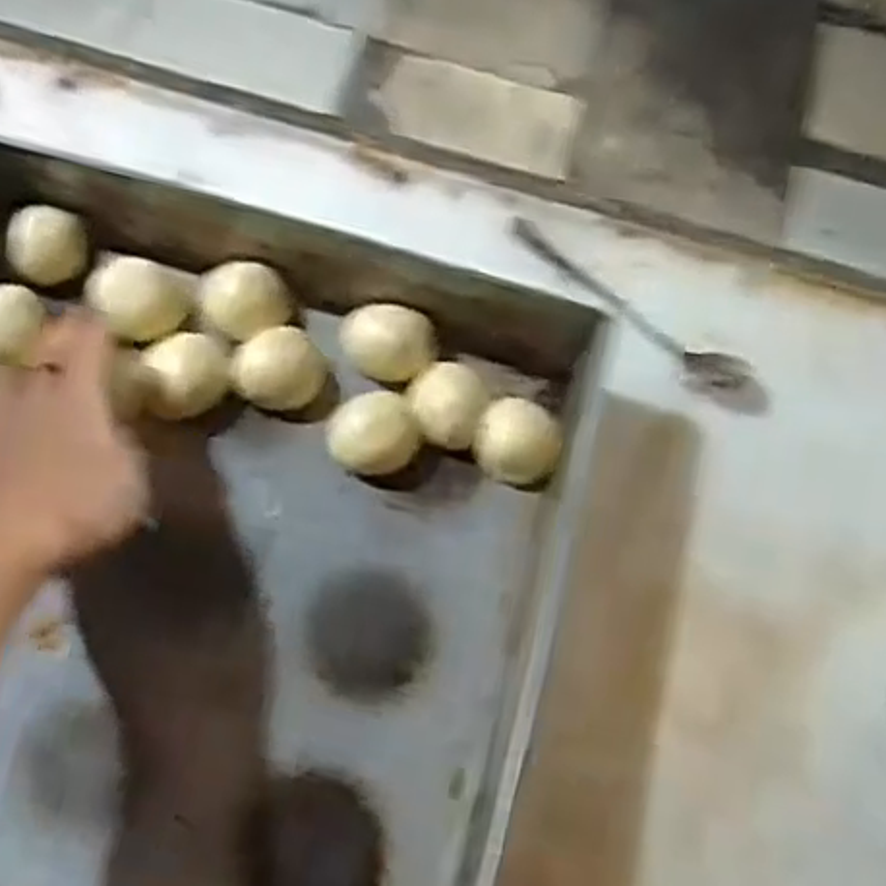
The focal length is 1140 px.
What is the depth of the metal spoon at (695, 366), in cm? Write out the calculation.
Edge pixels: (511, 232), (767, 400)
Physical size across the line of sight ≈ 20.0 cm
Apparent size = √((767 − 511)² + (400 − 232)²) = 306 px
Distance = focal length × physical size ÷ apparent size = 1140 × 20.0 ÷ 306 = 74.5 cm
